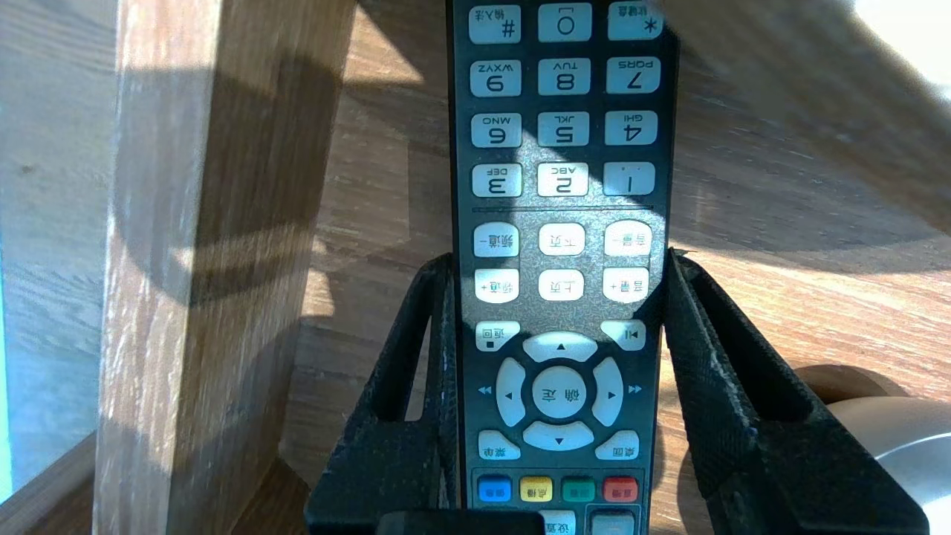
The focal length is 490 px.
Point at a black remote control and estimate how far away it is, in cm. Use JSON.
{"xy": [564, 148], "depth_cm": 10.1}
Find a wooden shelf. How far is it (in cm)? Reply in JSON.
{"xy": [781, 244], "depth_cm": 13.5}
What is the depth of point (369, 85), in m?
0.125
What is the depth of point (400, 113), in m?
0.127
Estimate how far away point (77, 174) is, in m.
0.563
